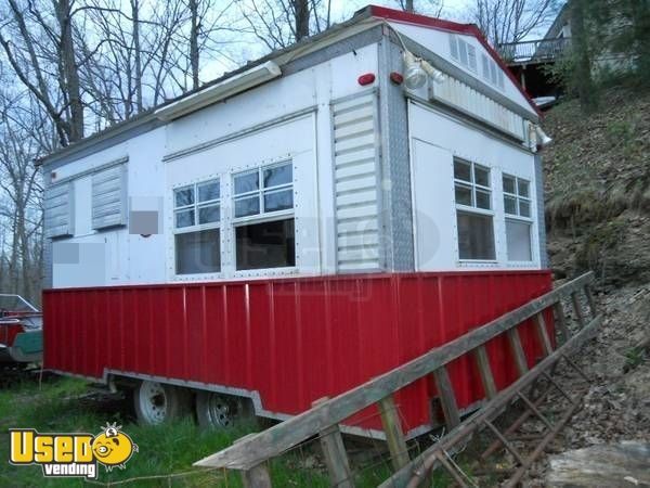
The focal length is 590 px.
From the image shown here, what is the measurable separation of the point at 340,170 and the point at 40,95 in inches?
523

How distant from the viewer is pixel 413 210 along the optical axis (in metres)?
4.64

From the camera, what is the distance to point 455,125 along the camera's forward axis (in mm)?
5383

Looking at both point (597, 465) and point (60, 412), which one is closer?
point (597, 465)

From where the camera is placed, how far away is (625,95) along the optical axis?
10.3 m

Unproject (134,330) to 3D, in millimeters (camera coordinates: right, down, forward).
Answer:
(-2122, 961, 6555)

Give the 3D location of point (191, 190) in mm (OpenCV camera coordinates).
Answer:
(-1400, -561, 6145)

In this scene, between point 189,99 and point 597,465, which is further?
point 189,99

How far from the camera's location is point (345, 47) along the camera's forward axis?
4754 mm

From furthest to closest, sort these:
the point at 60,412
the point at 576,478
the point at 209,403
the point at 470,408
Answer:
the point at 60,412
the point at 209,403
the point at 470,408
the point at 576,478

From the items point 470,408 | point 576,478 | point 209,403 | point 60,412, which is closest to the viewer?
point 576,478

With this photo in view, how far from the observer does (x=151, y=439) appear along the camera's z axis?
540 cm

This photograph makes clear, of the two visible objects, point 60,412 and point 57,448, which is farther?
point 60,412

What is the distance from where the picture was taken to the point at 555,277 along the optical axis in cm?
952

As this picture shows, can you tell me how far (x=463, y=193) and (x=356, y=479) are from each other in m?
2.76

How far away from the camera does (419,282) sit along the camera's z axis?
14.5 feet

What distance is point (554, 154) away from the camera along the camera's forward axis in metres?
14.5

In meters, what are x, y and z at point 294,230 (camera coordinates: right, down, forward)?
(-0.26, -0.12, 5.02)

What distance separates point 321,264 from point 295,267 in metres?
0.32

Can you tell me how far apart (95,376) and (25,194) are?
23978 mm

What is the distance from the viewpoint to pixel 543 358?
6.03 metres

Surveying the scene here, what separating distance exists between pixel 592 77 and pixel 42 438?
1055 centimetres

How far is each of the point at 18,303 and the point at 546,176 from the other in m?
12.0
